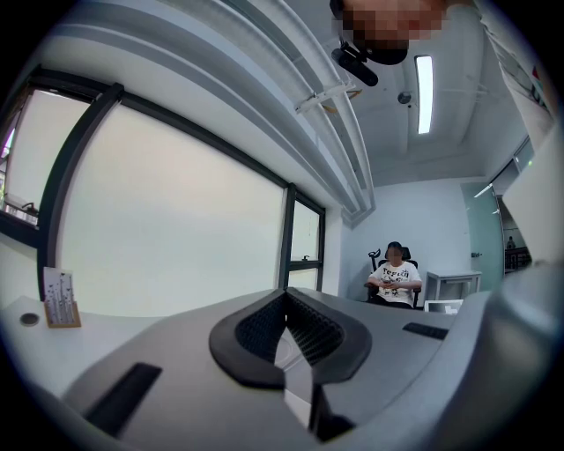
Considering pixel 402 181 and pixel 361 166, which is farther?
pixel 402 181

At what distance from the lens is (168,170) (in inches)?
24.04

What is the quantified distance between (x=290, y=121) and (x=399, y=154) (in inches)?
119.15

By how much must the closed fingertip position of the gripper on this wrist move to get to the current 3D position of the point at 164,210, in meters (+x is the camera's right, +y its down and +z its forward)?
(-0.672, -0.132, 0.487)

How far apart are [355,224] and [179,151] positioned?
9.924 ft

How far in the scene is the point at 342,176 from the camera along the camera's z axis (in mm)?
1559

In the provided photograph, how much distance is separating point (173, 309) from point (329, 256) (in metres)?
1.88

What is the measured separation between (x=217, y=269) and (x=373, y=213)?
288.3 cm

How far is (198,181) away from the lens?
763 millimetres

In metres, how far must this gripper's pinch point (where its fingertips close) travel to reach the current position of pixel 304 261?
1.59

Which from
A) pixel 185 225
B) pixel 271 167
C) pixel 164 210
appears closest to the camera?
pixel 164 210

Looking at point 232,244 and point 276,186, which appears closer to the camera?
point 232,244

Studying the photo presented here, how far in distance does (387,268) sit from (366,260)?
1105 millimetres

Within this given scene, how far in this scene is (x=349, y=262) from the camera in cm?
232.9

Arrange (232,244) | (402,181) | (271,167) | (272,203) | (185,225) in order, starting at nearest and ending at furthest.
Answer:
(185,225), (232,244), (271,167), (272,203), (402,181)

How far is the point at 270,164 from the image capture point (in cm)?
112.4

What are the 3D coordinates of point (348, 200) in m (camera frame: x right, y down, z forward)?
(1.160, -0.422, 2.202)

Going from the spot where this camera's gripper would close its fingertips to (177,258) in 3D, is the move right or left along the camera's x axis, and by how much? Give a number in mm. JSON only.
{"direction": "left", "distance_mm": 616}

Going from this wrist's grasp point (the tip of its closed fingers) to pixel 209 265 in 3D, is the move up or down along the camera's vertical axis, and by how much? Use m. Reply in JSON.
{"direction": "down", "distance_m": 0.219}

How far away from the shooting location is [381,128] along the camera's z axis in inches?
71.31

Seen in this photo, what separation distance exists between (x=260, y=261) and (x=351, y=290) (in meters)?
2.27

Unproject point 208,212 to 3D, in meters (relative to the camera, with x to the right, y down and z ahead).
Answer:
(-0.492, -0.075, 0.809)

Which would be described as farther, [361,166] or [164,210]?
[361,166]

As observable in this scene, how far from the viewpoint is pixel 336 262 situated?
1.81 m

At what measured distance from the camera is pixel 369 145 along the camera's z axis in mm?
2284

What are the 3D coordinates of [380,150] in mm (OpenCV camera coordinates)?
(2142, -1635, 2325)

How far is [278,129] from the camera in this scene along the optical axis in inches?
36.01
